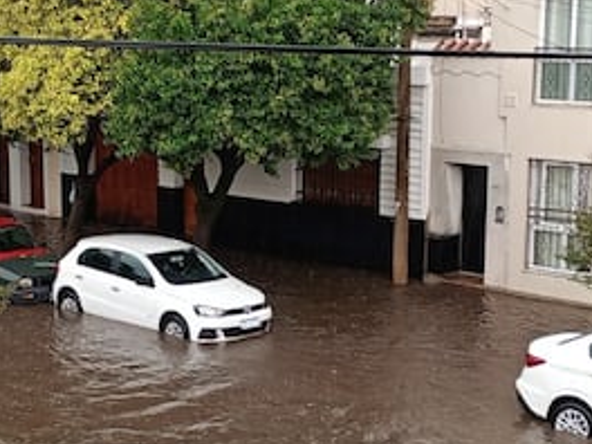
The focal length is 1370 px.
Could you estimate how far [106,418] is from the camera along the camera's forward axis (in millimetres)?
15599

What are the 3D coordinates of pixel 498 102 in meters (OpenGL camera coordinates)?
(3.26, 1.93, -22.76)

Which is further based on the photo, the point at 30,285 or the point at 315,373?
the point at 30,285

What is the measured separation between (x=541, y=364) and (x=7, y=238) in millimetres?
10905

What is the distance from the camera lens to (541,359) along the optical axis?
15302 millimetres

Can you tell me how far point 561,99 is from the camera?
22054 millimetres

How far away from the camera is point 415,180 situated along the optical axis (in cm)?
2342

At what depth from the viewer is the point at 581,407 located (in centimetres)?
1496

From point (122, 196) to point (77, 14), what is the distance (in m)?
8.75

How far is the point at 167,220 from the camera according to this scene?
28977 mm

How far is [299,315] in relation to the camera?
21120 millimetres

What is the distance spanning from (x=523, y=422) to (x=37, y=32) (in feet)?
36.3

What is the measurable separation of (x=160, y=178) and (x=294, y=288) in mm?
6927

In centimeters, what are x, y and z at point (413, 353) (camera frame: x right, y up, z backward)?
(159, -178, -1879)

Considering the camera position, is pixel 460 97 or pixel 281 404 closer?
pixel 281 404

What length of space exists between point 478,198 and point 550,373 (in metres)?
8.98

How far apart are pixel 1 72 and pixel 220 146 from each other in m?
4.43

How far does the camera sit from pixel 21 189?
32601 mm

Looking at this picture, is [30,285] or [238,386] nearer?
[238,386]

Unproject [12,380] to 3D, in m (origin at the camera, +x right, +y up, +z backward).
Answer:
(-3.62, -2.02, -17.27)

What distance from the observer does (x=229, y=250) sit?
2686cm
